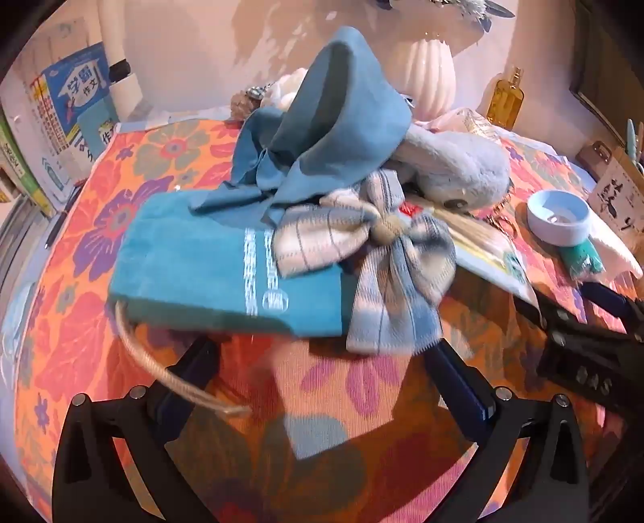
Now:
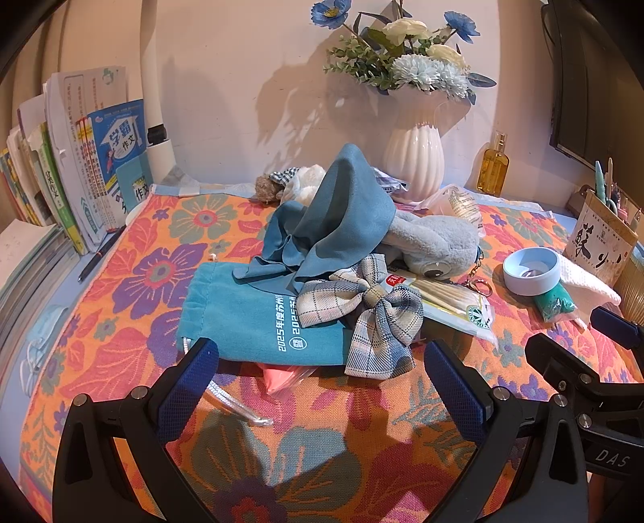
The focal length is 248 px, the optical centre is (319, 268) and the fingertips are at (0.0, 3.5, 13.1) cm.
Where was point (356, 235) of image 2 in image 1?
[358, 143]
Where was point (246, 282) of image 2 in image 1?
[206, 214]
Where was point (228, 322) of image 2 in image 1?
[176, 274]
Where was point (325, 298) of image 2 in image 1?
[314, 233]
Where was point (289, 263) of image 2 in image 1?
[265, 186]
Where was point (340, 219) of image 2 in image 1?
[333, 122]
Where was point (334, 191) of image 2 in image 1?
[325, 87]
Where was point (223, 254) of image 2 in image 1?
[190, 185]
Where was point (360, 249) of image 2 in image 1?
[363, 162]
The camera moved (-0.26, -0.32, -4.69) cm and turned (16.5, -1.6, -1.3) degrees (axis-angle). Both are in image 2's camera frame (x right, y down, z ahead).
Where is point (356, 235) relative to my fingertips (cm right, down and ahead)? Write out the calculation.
In image 1: (358, 143)
Lens distortion: too large to triangulate
Depth by eye ≈ 14.9 cm
Right of the camera = (x - centre x) × depth / focal length = (356 - 319) × 14.9 / 248 = 2.2 cm
Down from the camera = (y - centre y) × depth / focal length = (235 - 268) × 14.9 / 248 = -2.0 cm
Offset = (right, down, depth) - fingertips = (2.2, -2.0, 14.9) - (0.0, 3.5, 13.1) = (2.2, -5.5, 1.8) cm
Between the fingers? no
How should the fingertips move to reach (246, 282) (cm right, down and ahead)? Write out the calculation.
In image 1: (206, 214)
Lens distortion: too large to triangulate
Depth by eye ≈ 16.2 cm
Right of the camera = (x - centre x) × depth / focal length = (246 - 319) × 16.2 / 248 = -4.8 cm
Down from the camera = (y - centre y) × depth / focal length = (282 - 268) × 16.2 / 248 = 0.9 cm
Offset = (right, down, depth) - fingertips = (-4.8, 0.9, 16.2) - (0.0, 3.5, 13.1) = (-4.8, -2.6, 3.1) cm
Between the fingers? no
